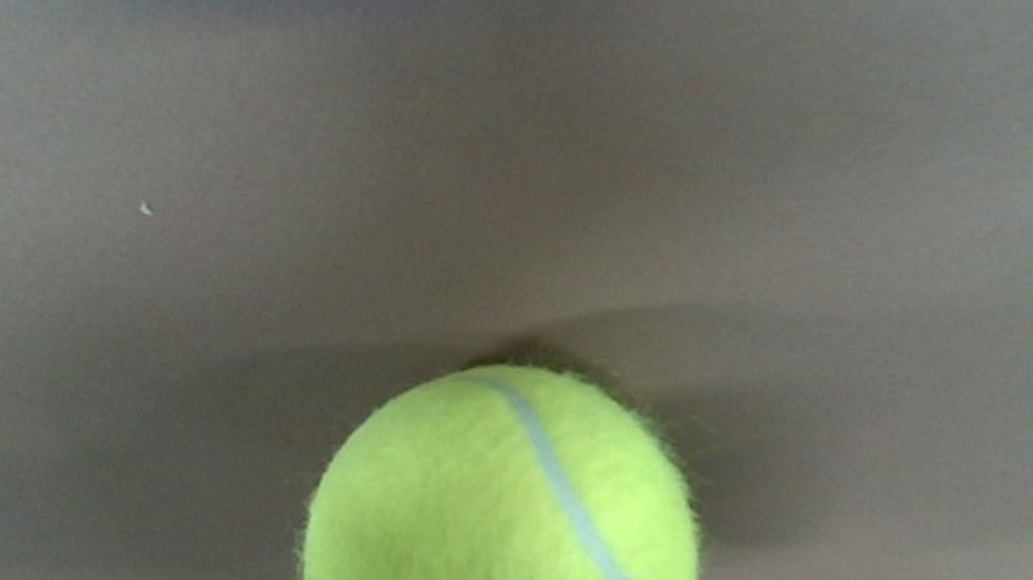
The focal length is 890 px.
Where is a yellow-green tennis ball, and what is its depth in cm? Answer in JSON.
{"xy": [502, 539], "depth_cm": 13.1}
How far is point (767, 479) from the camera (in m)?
0.179
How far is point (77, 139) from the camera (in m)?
0.151
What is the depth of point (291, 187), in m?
0.152
